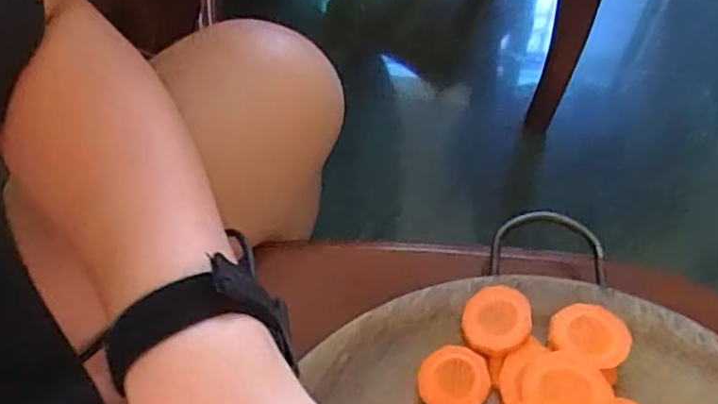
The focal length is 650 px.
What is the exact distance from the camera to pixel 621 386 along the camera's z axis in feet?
1.137

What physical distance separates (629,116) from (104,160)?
982mm

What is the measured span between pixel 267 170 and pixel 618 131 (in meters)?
0.819

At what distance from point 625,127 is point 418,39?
425mm

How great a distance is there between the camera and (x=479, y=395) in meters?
0.340

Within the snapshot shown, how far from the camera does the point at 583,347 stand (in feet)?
1.123

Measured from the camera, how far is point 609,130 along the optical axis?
108.7 cm

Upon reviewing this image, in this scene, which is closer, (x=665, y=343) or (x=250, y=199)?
(x=665, y=343)

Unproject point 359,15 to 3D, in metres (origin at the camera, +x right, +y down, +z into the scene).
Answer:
(0.002, -0.382, 1.334)

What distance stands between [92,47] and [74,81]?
1.05 inches

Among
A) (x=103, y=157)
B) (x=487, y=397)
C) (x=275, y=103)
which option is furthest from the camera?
(x=275, y=103)

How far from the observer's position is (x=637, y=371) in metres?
0.351

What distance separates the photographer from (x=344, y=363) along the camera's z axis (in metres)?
0.355

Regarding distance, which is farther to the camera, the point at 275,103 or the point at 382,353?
the point at 275,103

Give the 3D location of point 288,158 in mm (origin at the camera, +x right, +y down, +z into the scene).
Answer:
(-47, -29, 438)

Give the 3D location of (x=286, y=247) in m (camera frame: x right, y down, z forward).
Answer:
(-0.049, 0.031, 0.443)

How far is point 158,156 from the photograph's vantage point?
11.95 inches

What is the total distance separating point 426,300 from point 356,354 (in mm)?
52

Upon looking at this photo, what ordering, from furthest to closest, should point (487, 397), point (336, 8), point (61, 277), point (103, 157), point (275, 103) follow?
1. point (336, 8)
2. point (275, 103)
3. point (61, 277)
4. point (487, 397)
5. point (103, 157)

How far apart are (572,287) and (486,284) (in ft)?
0.170

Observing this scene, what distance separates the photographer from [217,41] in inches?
16.05

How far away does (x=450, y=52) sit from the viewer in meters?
1.225

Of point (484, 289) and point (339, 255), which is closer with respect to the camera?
point (484, 289)
